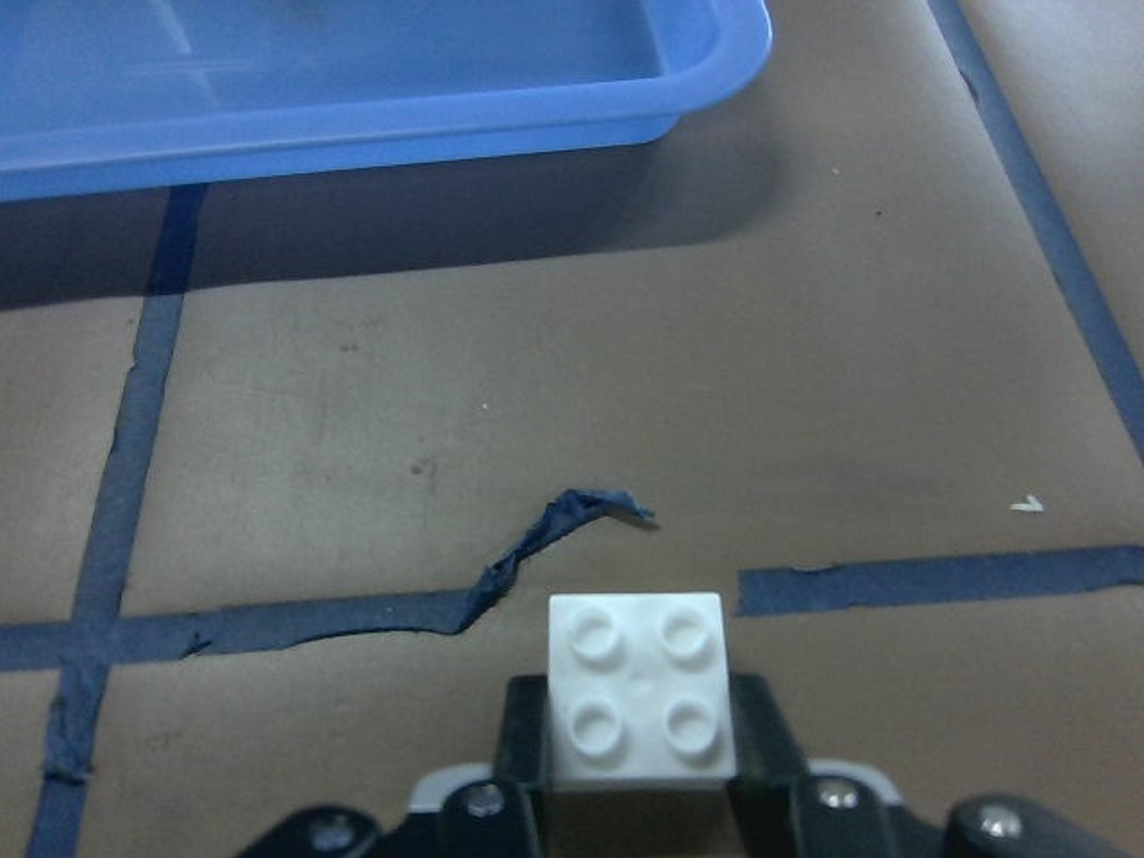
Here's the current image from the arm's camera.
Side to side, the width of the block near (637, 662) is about 0.030 metres.
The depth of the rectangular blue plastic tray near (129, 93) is 0.255 metres.
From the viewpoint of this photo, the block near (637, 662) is 0.146 metres away.
